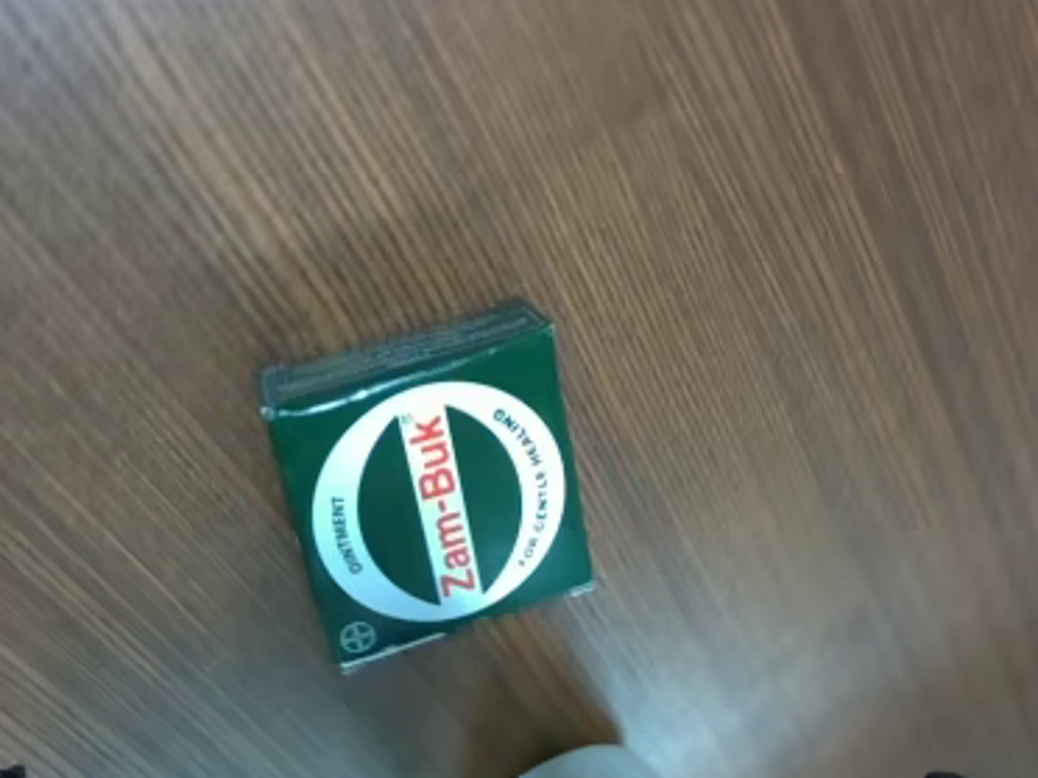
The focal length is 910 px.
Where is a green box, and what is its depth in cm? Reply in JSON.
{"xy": [422, 439], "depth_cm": 18.8}
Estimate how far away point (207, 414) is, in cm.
19.9
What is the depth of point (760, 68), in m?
0.21
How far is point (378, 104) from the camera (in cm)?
18.7
